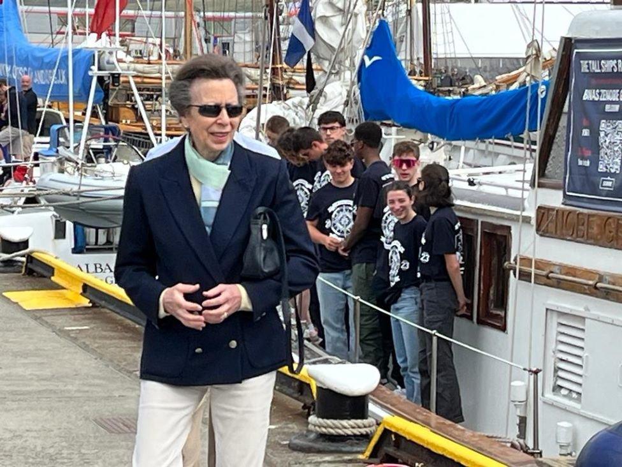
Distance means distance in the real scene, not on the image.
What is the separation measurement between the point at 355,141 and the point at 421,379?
6.17ft

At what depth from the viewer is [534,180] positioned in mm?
7328

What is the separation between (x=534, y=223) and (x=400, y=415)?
1.48 m

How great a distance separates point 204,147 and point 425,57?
15627mm

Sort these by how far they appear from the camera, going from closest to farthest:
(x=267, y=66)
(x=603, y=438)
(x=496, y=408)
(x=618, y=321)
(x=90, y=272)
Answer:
(x=603, y=438)
(x=618, y=321)
(x=496, y=408)
(x=90, y=272)
(x=267, y=66)

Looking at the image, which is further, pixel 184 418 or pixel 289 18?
pixel 289 18

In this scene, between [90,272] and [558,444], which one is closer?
[558,444]

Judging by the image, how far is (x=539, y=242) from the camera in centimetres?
720

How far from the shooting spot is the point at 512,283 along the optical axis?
773 centimetres

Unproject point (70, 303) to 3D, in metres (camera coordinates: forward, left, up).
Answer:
(10.67, 1.97, -0.58)

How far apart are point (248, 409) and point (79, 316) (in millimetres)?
6399

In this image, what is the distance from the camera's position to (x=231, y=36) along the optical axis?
36312 millimetres

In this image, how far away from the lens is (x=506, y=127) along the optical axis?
891 cm

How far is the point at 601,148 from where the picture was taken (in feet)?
22.2

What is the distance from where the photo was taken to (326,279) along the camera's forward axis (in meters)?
8.86

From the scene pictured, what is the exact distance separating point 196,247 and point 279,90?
598 inches

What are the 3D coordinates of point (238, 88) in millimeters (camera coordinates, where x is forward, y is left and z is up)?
(3938, 221, 437)

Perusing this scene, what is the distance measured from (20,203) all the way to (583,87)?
9397 millimetres

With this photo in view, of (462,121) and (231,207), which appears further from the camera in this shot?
(462,121)

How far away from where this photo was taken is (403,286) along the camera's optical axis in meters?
8.12

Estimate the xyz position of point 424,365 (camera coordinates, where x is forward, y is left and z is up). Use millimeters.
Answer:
(8031, -702, -816)

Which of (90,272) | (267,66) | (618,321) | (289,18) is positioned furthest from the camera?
(289,18)

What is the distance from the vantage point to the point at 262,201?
13.1 feet
